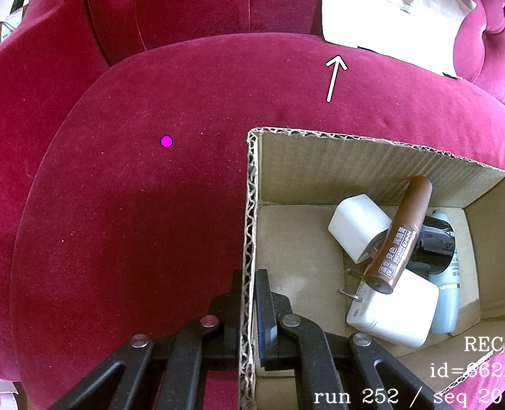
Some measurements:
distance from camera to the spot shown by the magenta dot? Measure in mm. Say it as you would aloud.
Two hundred twenty-seven millimetres
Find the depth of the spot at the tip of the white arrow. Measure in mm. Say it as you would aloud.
Two hundred eighty-seven millimetres
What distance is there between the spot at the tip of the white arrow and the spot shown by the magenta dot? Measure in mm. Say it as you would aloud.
Two hundred ninety-seven millimetres
